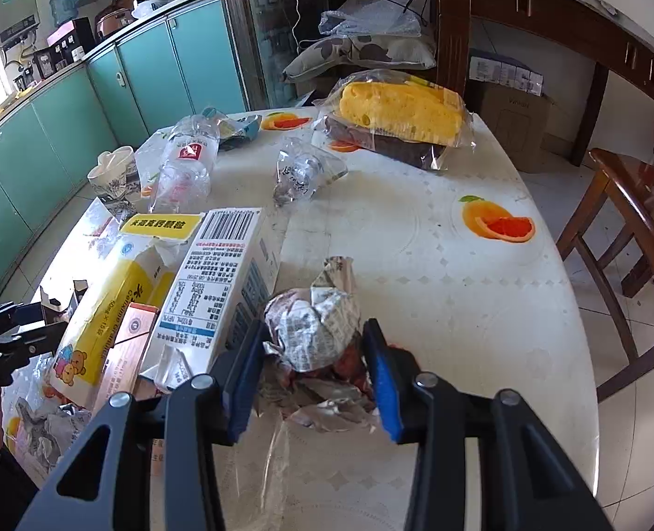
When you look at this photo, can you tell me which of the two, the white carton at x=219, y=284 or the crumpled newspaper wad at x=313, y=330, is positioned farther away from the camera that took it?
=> The white carton
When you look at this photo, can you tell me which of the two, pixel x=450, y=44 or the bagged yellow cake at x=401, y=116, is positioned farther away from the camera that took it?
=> Pixel x=450, y=44
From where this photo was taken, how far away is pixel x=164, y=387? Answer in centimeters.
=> 10.1 centimeters
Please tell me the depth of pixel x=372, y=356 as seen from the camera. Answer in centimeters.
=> 9.8 centimeters
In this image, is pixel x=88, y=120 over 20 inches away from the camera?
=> Yep
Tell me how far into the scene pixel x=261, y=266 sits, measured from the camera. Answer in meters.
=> 0.160 meters
